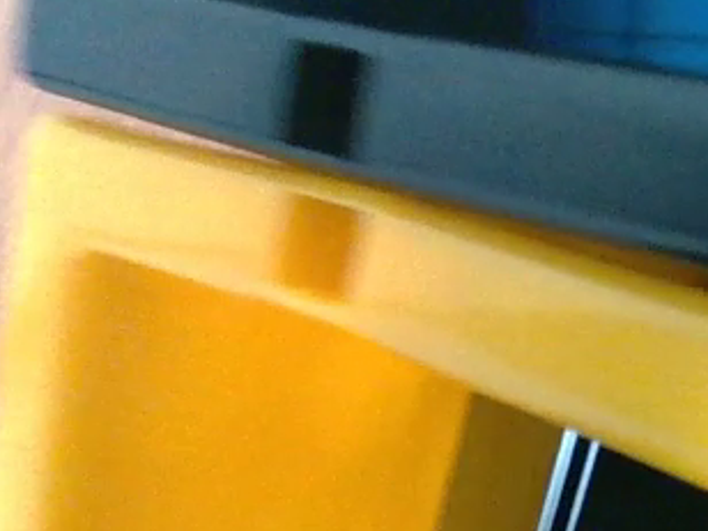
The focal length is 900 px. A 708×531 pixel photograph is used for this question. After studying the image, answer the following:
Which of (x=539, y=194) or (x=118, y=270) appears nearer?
(x=539, y=194)

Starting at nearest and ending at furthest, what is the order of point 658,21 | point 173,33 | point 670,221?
point 670,221 < point 173,33 < point 658,21

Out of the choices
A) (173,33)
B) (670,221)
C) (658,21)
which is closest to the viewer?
(670,221)

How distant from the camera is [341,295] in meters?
0.070

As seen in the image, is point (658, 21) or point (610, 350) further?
point (658, 21)

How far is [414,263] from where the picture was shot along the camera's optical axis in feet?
0.216

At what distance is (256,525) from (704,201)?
0.075m

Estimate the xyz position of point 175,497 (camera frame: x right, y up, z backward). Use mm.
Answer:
(-19, -25, -98)

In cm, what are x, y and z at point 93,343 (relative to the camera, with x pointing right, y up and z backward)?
(-2.5, -0.8, -8.8)

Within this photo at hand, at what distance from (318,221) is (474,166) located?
0.047 ft

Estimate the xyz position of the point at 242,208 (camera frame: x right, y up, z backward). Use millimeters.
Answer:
(-9, 4, -74)

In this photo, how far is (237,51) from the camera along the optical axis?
74 millimetres

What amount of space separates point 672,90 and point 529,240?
0.046 feet

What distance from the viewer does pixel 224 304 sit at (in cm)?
9.6

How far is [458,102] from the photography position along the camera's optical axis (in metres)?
0.062

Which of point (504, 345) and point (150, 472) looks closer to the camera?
point (504, 345)

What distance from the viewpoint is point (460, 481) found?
0.139m

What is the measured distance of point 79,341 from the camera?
88 millimetres

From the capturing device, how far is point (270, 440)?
0.352 ft

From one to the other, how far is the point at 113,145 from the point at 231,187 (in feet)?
0.046

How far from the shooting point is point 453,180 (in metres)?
0.063

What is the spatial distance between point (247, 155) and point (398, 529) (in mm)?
78
